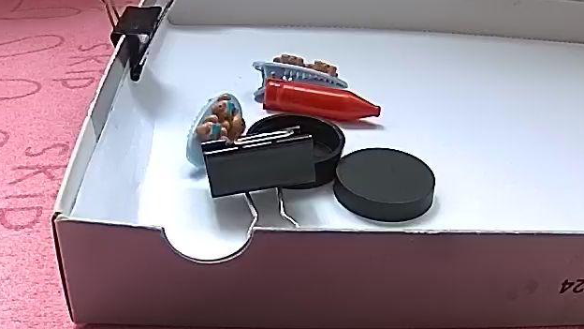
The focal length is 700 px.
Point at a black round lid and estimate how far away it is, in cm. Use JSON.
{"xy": [382, 183], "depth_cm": 22.6}
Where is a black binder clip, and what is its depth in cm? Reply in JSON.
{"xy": [132, 26], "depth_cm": 26.6}
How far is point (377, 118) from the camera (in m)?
0.277
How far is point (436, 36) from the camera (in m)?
0.354
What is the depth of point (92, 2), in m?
0.402
